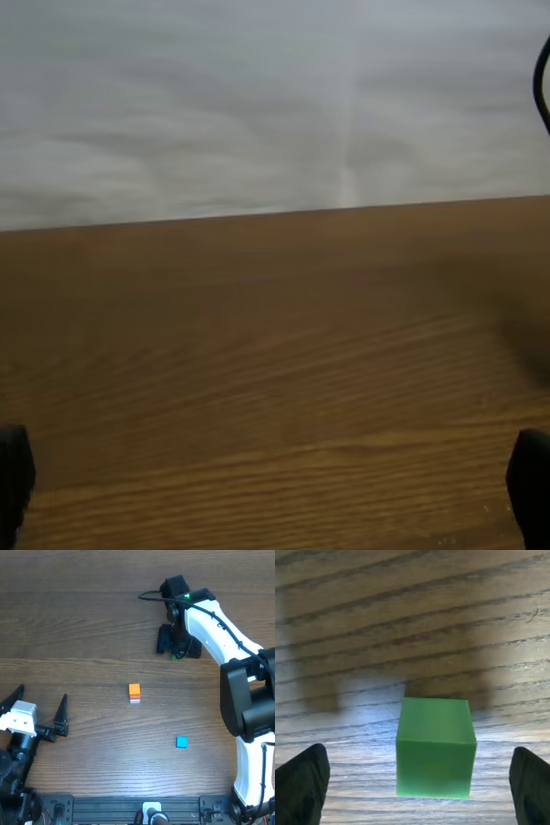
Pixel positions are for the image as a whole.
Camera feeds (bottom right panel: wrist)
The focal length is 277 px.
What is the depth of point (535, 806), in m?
0.079
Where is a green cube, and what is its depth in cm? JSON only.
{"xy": [436, 746], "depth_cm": 8.9}
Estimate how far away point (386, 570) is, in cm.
9.7
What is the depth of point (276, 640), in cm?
11.0
